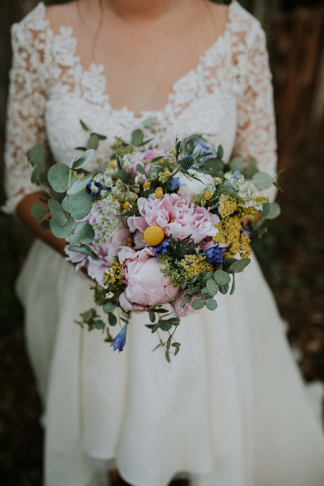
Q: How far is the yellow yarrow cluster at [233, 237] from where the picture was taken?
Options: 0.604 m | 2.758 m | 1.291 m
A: 0.604 m
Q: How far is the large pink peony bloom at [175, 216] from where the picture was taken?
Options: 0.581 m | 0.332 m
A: 0.581 m
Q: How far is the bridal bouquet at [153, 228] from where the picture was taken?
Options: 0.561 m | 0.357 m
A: 0.561 m
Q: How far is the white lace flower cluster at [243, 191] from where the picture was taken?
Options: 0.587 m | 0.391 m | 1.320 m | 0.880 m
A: 0.587 m
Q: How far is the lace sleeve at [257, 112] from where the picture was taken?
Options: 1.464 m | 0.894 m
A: 0.894 m
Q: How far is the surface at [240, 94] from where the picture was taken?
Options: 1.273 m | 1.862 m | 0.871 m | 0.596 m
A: 0.871 m
